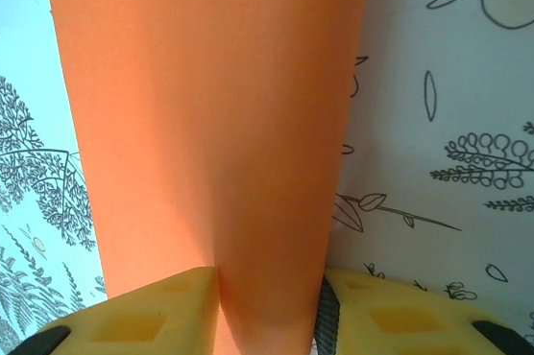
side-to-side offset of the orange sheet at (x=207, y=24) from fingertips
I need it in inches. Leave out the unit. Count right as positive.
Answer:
-0.5
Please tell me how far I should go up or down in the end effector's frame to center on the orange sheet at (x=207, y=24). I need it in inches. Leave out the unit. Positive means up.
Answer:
2.4
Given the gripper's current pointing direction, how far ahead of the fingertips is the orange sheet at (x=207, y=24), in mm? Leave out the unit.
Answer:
6
